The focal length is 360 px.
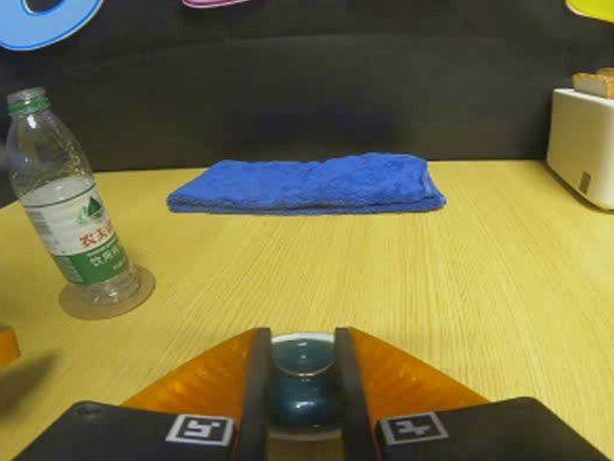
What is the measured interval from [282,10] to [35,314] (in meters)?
0.469

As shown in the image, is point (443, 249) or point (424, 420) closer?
point (424, 420)

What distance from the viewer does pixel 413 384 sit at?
9.8cm

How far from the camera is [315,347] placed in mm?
138

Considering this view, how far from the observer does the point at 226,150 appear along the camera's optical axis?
0.540 metres

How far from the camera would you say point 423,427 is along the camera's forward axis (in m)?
0.067

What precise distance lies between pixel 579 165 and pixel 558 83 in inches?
6.13

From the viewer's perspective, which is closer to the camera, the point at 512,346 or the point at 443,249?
the point at 512,346

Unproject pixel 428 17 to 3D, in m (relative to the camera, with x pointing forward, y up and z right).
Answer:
(0.337, 0.292, 0.151)

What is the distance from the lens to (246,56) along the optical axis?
41.8 cm

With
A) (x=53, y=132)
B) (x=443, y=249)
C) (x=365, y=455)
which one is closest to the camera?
(x=365, y=455)

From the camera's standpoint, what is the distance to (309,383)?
0.387 ft

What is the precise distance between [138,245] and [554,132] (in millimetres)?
544

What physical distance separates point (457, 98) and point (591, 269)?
0.998ft

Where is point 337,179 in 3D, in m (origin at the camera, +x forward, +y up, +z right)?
(0.425, 0.069, 0.037)

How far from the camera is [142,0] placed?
355 millimetres

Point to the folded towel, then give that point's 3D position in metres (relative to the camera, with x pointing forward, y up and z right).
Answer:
(308, 185), at (0.424, 0.060, 0.001)

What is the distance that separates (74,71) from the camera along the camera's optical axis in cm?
46.1

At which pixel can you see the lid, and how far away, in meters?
(302, 386), 0.117 meters
